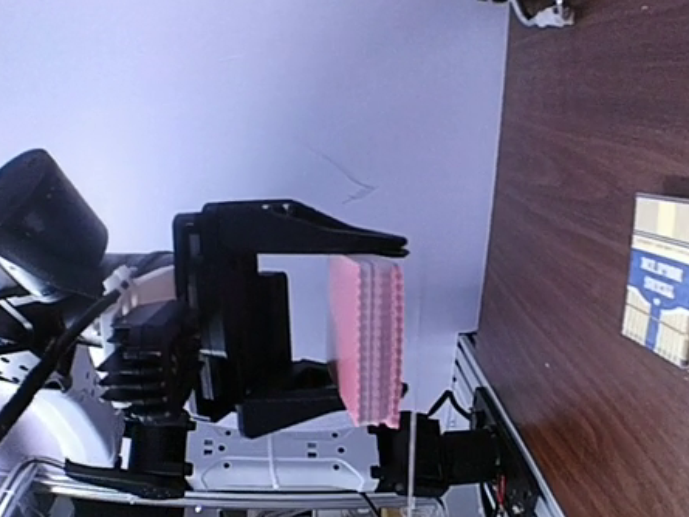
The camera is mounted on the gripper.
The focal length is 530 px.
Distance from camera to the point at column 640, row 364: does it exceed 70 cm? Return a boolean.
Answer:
False
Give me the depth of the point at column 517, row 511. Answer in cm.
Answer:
46.3 cm.
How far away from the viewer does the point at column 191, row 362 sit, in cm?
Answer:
19.4 cm.
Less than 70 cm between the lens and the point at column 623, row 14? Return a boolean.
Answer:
True
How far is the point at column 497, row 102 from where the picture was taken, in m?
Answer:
0.620 m.
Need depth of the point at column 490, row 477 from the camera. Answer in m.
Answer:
0.525 m.
